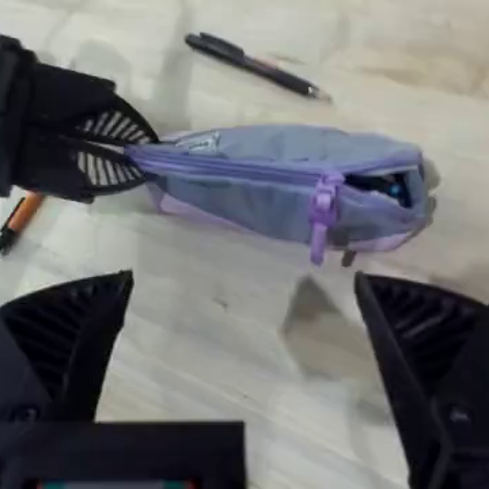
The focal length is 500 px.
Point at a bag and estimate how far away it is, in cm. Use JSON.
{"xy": [258, 177], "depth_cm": 31.2}
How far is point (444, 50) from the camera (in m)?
0.370
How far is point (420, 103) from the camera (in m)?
0.372
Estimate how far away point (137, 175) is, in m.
0.372
